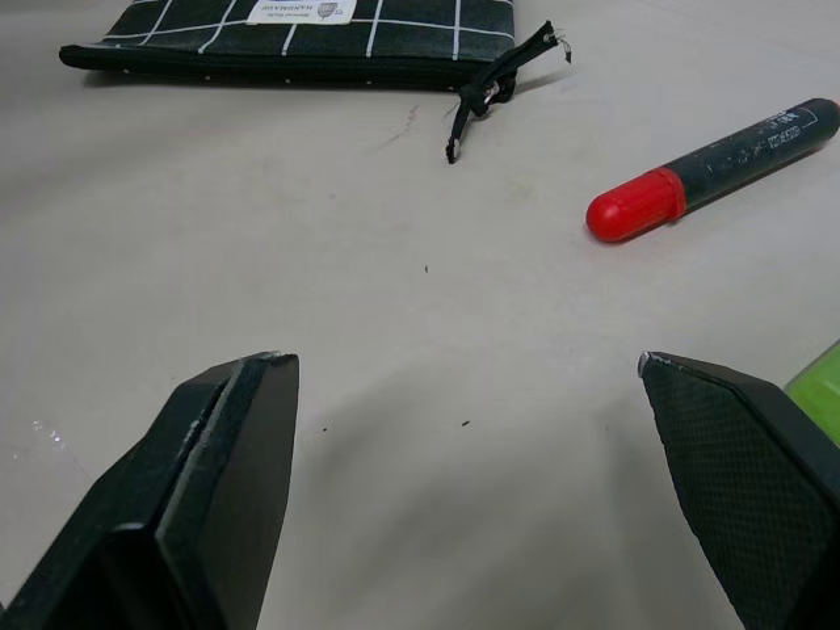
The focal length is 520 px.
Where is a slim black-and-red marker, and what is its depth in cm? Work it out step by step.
Position in the image: (658, 197)
Endpoints: (705, 147), (725, 192)
Span in pixels = sqrt((725 - 705)**2 + (192 - 147)**2) = 49 px
True span ~ 1.7 cm
Depth = focal length * true span / span in pixels = 520 * 1.7 / 49 = 18.0 cm
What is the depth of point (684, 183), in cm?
16.9
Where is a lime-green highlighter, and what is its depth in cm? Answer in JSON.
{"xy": [815, 390], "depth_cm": 12.7}
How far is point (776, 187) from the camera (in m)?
0.18
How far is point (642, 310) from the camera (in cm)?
15.0
